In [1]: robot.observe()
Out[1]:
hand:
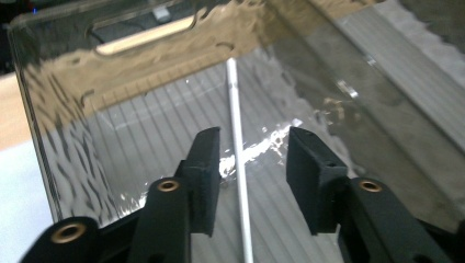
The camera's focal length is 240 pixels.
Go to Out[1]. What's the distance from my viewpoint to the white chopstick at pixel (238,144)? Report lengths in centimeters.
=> about 19.3 cm
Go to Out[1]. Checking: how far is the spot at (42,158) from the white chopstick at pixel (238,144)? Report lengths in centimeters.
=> about 12.6 cm
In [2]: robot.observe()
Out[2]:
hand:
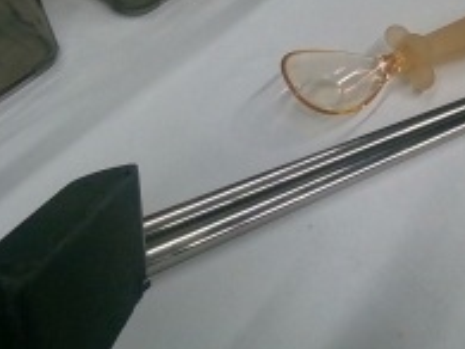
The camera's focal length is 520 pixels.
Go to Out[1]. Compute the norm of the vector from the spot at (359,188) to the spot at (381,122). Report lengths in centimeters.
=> about 10.7 cm
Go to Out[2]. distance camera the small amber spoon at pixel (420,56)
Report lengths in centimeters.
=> about 17.6 cm
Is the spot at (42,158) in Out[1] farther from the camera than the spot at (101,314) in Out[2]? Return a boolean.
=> true
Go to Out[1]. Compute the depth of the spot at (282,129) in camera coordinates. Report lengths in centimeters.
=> about 20.1 cm
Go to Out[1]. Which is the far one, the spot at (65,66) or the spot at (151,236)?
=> the spot at (65,66)
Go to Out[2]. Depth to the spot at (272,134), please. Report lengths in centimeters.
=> about 17.2 cm
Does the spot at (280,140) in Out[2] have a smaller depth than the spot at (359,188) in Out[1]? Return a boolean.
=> false
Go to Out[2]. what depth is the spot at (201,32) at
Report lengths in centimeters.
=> about 19.9 cm
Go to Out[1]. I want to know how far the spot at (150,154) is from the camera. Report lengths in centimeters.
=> about 18.7 cm
